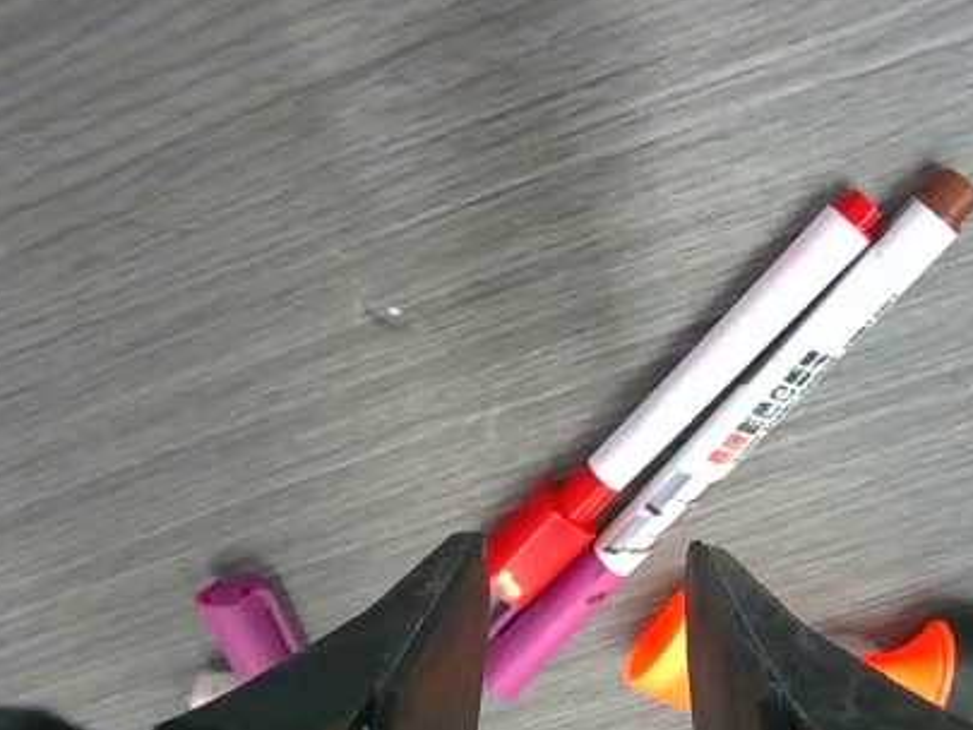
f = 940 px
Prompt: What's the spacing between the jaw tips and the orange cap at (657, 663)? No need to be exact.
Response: 6 cm.

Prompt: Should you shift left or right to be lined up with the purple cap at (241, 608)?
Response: Left.

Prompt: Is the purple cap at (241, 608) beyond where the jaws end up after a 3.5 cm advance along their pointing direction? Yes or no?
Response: No.

